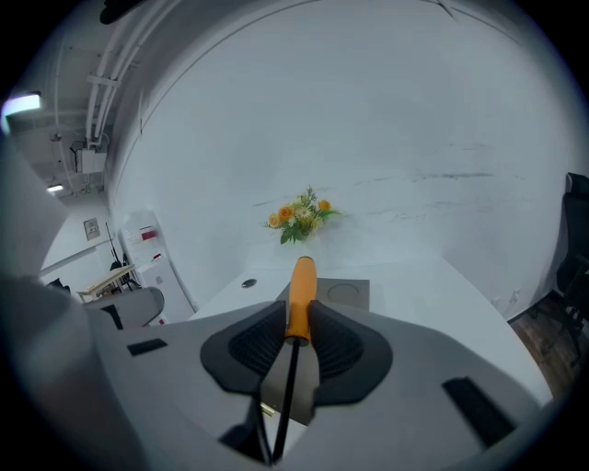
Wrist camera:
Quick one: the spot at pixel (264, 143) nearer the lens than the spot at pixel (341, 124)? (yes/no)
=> no
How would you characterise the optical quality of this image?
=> The image has strong wide-angle distortion with dark, vignetted corners.
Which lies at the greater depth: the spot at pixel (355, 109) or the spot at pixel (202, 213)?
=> spot at pixel (202, 213)
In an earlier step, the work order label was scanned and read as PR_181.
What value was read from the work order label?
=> PR_181
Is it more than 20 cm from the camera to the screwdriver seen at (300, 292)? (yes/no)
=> no
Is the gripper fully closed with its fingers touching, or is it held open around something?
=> The gripper is partly open, with its fingers closed around an object.
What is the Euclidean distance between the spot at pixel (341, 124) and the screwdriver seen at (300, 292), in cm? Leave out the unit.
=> 49.1
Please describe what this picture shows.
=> A wide-angle view shows a gripper holding an orange-handled tool above a white table, with yellow and orange flowers against a white wall and a black chair at the right.
